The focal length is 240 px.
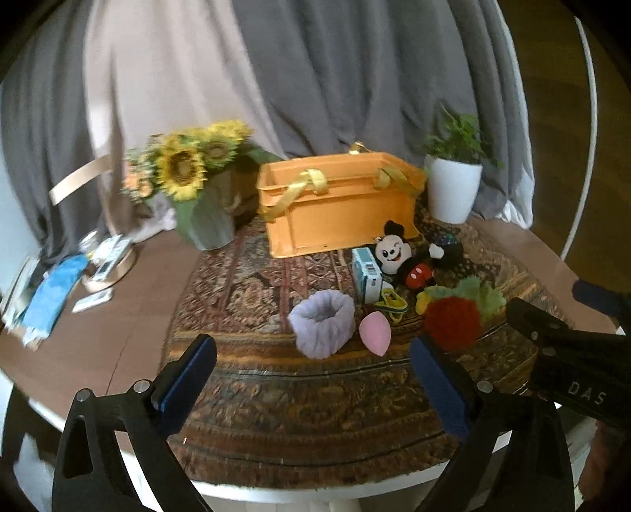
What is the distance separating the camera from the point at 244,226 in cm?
57.2

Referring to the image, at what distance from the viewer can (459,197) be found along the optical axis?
461mm

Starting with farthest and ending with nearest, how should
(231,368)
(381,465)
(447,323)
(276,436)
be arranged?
(231,368)
(447,323)
(276,436)
(381,465)

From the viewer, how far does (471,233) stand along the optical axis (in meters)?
0.47

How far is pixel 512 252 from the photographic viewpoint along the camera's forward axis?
40.1 cm

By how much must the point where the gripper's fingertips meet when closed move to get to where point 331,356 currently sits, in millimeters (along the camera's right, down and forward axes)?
(22, 72, 148)

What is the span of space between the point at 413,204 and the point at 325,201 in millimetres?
172

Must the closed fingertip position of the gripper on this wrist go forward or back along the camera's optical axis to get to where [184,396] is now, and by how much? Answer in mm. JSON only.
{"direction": "back", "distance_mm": 56}

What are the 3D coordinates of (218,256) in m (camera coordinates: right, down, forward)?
(-0.197, -0.024, 0.478)

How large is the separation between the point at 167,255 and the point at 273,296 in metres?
0.34

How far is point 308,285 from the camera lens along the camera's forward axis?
0.38 meters

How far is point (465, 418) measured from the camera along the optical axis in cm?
5.6

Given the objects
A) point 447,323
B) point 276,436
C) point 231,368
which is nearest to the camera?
point 276,436

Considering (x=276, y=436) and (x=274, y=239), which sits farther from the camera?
(x=274, y=239)

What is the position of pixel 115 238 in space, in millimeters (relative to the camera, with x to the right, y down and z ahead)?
(-557, -84, 514)

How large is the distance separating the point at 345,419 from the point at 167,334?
28.7cm

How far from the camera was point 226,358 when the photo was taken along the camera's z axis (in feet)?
0.93

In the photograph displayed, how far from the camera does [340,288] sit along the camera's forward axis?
373mm

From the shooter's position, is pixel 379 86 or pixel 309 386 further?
pixel 379 86

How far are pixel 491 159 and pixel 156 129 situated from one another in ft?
2.71

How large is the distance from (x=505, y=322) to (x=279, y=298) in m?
0.35

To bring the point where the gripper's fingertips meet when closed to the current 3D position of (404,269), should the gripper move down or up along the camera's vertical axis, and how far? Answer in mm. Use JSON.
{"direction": "up", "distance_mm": 32}

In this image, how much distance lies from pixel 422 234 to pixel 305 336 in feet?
1.17

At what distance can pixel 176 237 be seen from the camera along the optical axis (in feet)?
1.91

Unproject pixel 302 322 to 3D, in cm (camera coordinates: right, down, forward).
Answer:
(-1.2, 6.0, 26.1)

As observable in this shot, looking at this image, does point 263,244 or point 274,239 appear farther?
point 263,244

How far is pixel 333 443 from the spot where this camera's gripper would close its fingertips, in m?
0.15
